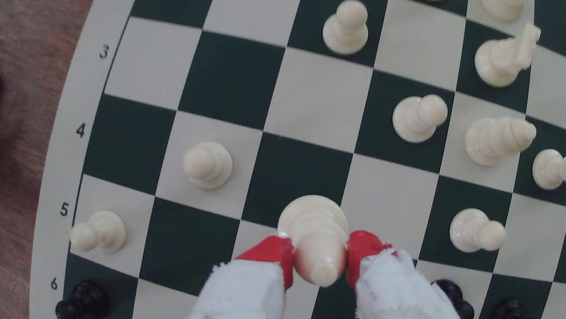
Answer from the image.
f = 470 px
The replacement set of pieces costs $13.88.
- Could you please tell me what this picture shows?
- A gripper with red tips is holding a cream chess piece above a green and white chessboard with other cream and black pieces on it.
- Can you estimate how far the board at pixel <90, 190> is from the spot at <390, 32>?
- 5.7 inches
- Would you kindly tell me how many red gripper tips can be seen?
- There are two red gripper tips.
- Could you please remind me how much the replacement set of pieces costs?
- $13.88
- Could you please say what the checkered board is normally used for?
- Playing chess
